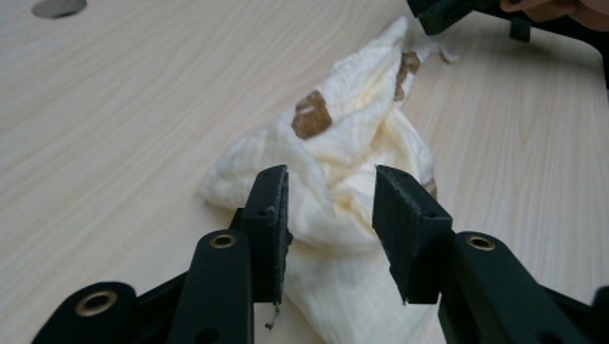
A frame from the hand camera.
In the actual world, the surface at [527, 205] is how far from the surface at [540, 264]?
4.2 cm
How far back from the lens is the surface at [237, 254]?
6.6 cm
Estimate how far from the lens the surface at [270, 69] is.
27.6 cm
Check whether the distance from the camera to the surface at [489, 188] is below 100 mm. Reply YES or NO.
NO
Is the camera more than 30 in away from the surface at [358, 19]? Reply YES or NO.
NO
